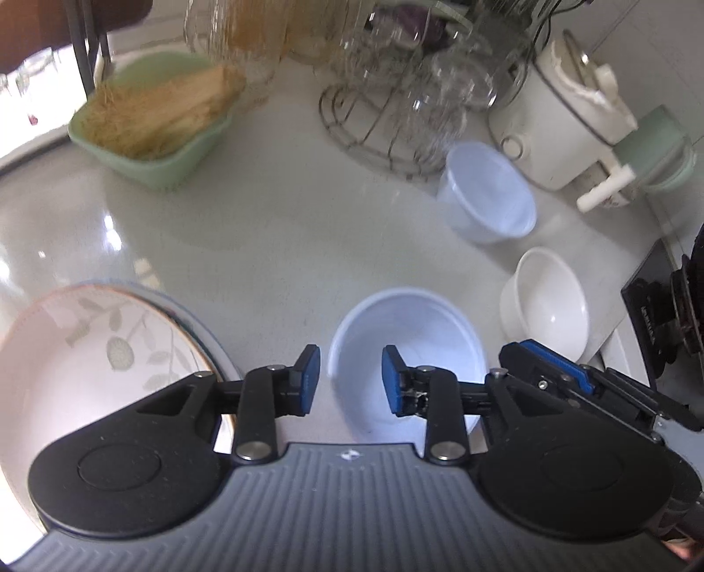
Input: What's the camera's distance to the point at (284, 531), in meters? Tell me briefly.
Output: Looks like 0.039 m.
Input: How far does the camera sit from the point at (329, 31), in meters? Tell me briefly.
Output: Estimated at 0.317 m.
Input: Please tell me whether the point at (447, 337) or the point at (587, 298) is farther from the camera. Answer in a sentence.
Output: The point at (587, 298) is the farther one.
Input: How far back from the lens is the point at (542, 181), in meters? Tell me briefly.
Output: 0.417 m from the camera.
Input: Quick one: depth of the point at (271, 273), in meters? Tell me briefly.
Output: Approximately 0.259 m.
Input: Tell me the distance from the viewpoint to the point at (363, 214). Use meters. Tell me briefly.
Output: Close to 0.308 m.
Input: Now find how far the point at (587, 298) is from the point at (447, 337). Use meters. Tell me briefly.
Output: roughly 0.323 m
